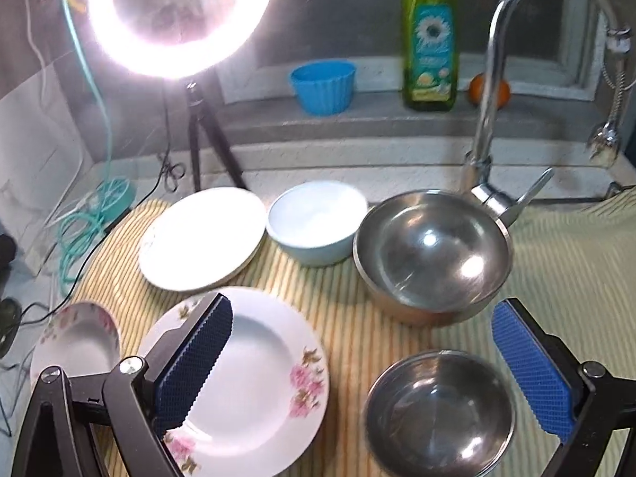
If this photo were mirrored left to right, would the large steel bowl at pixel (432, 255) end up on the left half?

yes

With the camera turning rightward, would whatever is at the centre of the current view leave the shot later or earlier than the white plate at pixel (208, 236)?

later

